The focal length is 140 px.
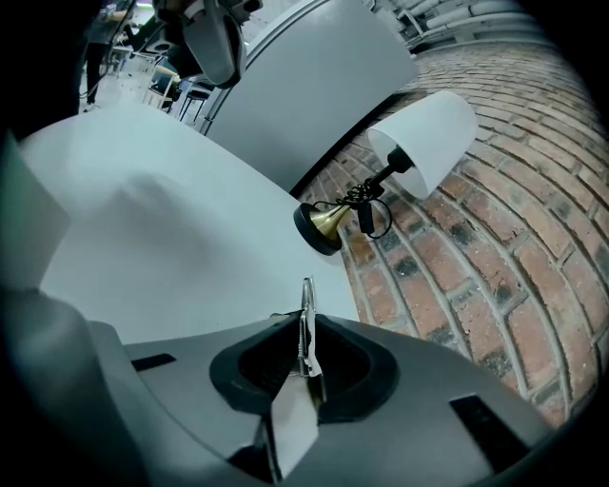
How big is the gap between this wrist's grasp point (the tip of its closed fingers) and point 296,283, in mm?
81

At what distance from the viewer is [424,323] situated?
156 mm

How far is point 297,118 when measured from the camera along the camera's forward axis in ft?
1.593

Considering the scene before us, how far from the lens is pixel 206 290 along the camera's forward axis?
106mm

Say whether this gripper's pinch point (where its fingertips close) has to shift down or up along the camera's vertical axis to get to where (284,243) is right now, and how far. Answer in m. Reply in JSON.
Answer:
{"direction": "up", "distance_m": 0.054}

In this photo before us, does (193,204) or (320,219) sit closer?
(193,204)

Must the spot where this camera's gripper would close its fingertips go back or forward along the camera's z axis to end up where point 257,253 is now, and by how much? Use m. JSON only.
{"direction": "forward", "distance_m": 0.065}

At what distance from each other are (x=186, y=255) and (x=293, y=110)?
65.8 centimetres

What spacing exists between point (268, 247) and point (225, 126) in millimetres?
636

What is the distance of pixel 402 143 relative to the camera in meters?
0.150

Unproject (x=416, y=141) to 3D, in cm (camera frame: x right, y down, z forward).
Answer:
(15.2, -14.2, 14.5)

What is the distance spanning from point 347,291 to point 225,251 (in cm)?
22.7

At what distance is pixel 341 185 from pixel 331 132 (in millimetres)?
277

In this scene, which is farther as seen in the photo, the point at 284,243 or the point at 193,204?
the point at 284,243

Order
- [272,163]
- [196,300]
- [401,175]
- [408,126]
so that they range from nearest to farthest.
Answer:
[196,300], [408,126], [401,175], [272,163]

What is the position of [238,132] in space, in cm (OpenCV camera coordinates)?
(-29.2, -47.5, 49.0)

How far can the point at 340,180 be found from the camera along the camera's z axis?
53.5 cm

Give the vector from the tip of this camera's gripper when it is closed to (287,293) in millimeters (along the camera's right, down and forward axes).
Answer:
(-16, 8, 61)

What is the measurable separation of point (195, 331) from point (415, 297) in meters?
0.275

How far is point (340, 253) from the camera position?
1.146 ft

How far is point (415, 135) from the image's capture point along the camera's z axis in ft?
0.474

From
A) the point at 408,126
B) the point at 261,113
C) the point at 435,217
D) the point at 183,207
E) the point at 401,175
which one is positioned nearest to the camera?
the point at 183,207

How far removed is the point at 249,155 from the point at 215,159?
448 millimetres

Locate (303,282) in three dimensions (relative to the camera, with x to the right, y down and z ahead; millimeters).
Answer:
(-5, 53, 194)

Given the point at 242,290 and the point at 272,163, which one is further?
the point at 272,163

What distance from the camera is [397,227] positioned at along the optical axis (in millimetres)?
265

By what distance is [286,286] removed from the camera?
0.566 ft
